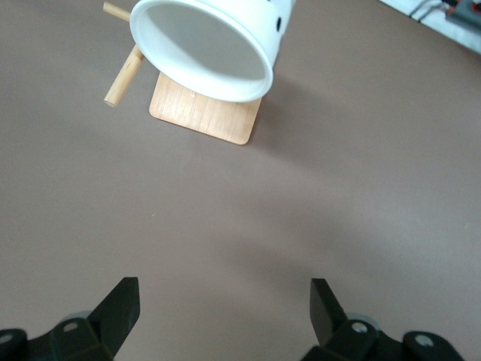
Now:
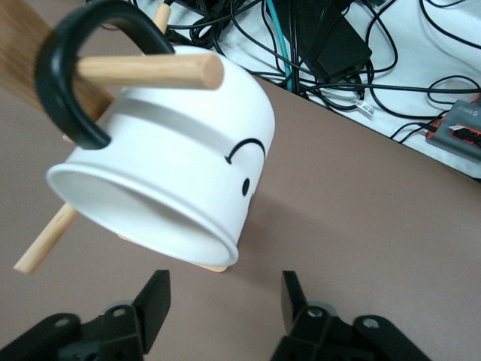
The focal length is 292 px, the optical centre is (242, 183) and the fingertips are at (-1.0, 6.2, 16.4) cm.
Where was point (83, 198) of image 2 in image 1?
[149, 36]
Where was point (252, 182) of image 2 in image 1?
[282, 23]
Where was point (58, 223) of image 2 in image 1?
[127, 70]
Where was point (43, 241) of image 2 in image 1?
[120, 83]
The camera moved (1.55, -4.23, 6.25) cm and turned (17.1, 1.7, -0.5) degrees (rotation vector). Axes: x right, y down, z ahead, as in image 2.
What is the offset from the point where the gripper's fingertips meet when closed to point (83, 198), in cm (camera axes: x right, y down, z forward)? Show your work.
Same point in image 1: (149, 36)
Lens distortion: small
With the camera's turn undone = (149, 36) rotated by (-17.1, -1.7, 0.5) degrees = (149, 132)
Parallax in x = 149 - 83 = 66 px
Pixels from centre = 149 - 242 = -93 px
Depth = (focal length * move right - pixels from centre * move ahead) / parallax = (292 * 1.55 - (-93) * 6.25) / 66 = (452.6 - (-581.25)) / 66 = 1033.85 / 66 = 15.7 cm
Right of the camera = (x - centre x) * depth / focal length = (83 - 242) * 15.7 / 292 = -8.5 cm
Down from the camera = (y - centre y) * depth / focal length = (198 - 183) * 15.7 / 292 = 0.8 cm
Offset = (right, down, depth) - fingertips = (-8.5, 0.8, 15.7) - (-1.0, 6.2, 16.4) = (-7.5, -5.4, -0.7) cm
Between the fingers? no
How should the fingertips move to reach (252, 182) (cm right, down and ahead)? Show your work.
Same point in image 1: (282, 23)
Lens distortion: small
With the camera's turn undone = (282, 23) rotated by (-17.1, -1.7, 0.5) degrees = (270, 124)
Parallax in y = 124 - 182 = -58 px
Pixels from centre = 124 - 183 = -59 px
Depth = (focal length * move down - pixels from centre * move ahead) / parallax = (292 * (-4.23) - (-59) * 6.25) / (-58) = (-1235.16 - (-368.75)) / (-58) = -866.41 / (-58) = 14.9 cm
Right of the camera = (x - centre x) * depth / focal length = (252 - 242) * 14.9 / 292 = 0.5 cm
Down from the camera = (y - centre y) * depth / focal length = (182 - 183) * 14.9 / 292 = -0.1 cm
Offset = (right, down, depth) - fingertips = (0.5, -0.1, 14.9) - (-1.0, 6.2, 16.4) = (1.5, -6.3, -1.5) cm
Between the fingers? no
